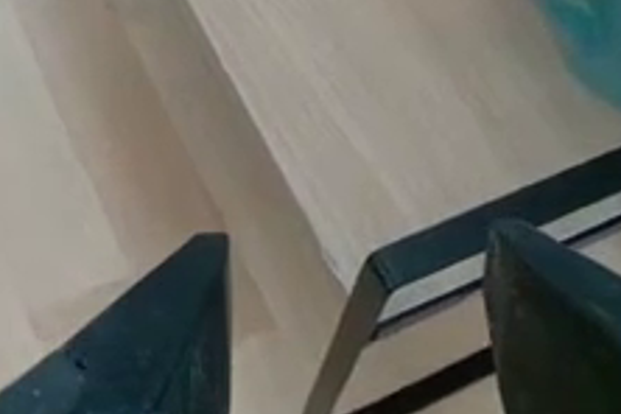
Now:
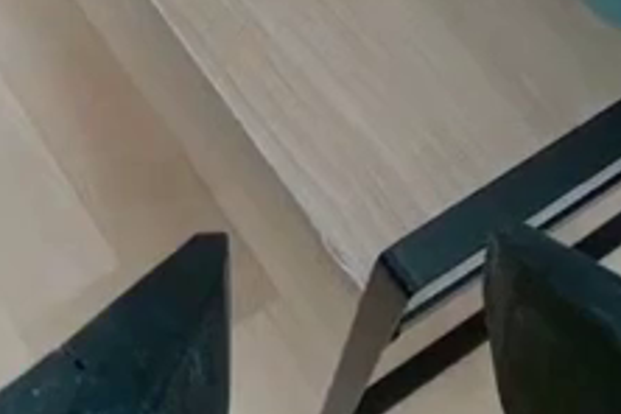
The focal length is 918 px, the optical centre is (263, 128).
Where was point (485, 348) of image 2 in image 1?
[456, 395]
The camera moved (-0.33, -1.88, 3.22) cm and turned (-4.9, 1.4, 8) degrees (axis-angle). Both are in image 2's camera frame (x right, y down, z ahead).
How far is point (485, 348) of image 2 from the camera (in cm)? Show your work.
Same point in image 1: (456, 395)
Lens distortion: small
With the camera's turn undone = (456, 395) rotated by (4.9, -1.4, -8) degrees = (458, 284)
Shift in y = 284 - 348 = -64 px
Pixels from centre = 284 - 128 = 156 px
Depth = (focal length · move down - pixels from centre · move ahead) / shift = (918 · (-1.88) - 156 · 3.22) / (-64) = (-1725.84 - 502.32) / (-64) = -2228.16 / (-64) = 34.8 cm
